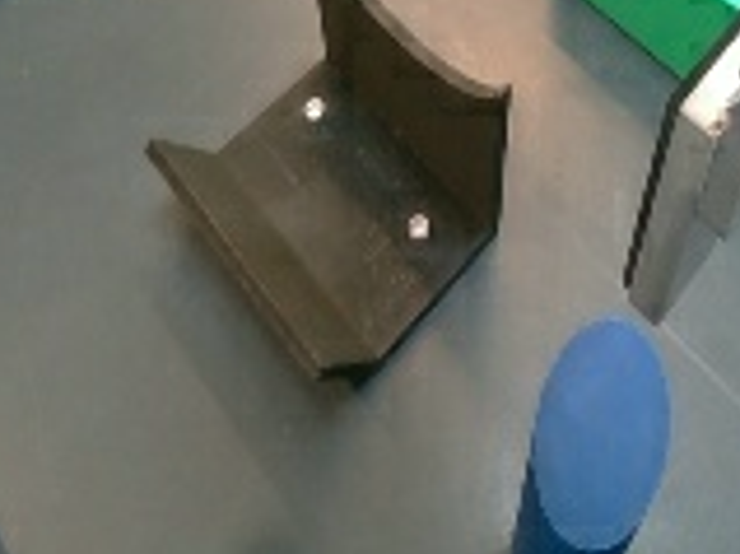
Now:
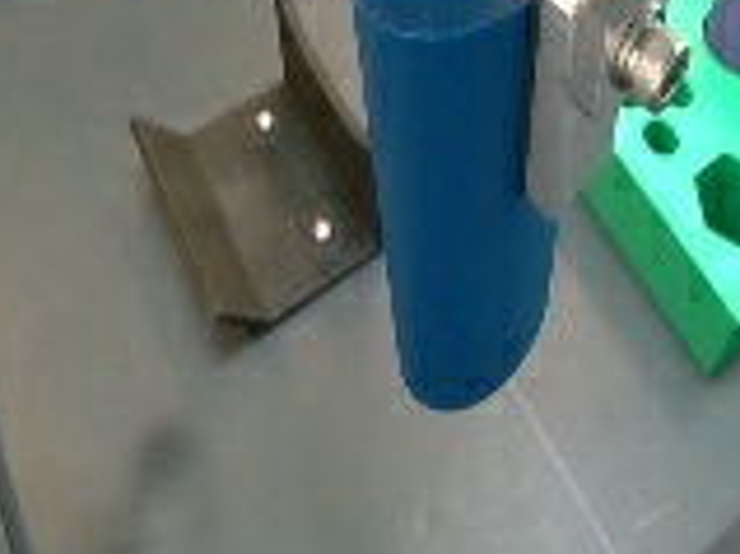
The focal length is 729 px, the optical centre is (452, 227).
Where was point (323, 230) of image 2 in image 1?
[419, 227]
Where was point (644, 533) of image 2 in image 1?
out of view
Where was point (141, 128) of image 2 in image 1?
[168, 154]
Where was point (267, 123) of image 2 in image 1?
[317, 113]
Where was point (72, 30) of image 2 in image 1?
[40, 60]
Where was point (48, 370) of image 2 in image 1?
[90, 504]
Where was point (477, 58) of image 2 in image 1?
moved
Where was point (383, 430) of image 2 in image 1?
hidden
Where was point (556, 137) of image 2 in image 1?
moved
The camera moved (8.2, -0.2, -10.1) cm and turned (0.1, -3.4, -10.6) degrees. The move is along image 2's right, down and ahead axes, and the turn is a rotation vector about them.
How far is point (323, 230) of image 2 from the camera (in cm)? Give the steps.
Same point in image 1: (419, 227)
Lens distortion: small
Corrected for the turn = (419, 227) rotated by (-0.1, 3.4, 10.6) degrees = (462, 226)
Disparity in x = 462 - 323 = 139 px
Pixels from centre = 462 - 452 = 10 px
Depth = (focal length * move right - pixels from centre * move ahead) / disparity = (729 * 8.2 - 10 * (-10.1)) / 139 = (5977.8 - (-101)) / 139 = 6078.8 / 139 = 43.7 cm
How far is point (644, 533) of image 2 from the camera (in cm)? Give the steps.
Same point in image 1: out of view, so can't triangulate
Estimated depth ≈ 37.9 cm
